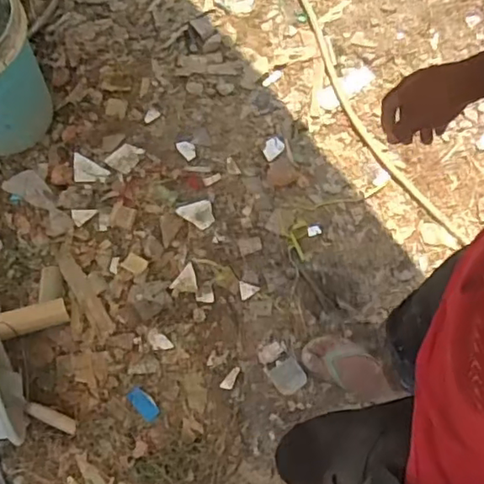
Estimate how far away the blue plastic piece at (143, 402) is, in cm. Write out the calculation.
Edge pixels: (132, 389), (155, 419)
Actual size ≈ 9.1 cm
Apparent size = √((155 - 132)² + (419 - 389)²) = 38 px
Focal length ≈ 590 px
Distance = focal length · actual size / apparent size = 590 · 9.1 / 38 = 141.3 cm
